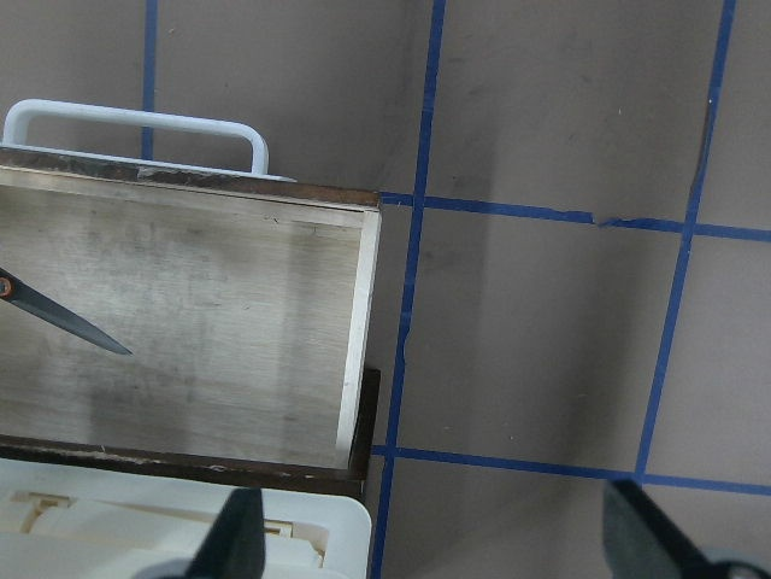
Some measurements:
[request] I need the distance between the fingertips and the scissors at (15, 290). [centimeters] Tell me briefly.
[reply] The scissors at (15, 290) sit 26.2 cm from the gripper's fingertips.
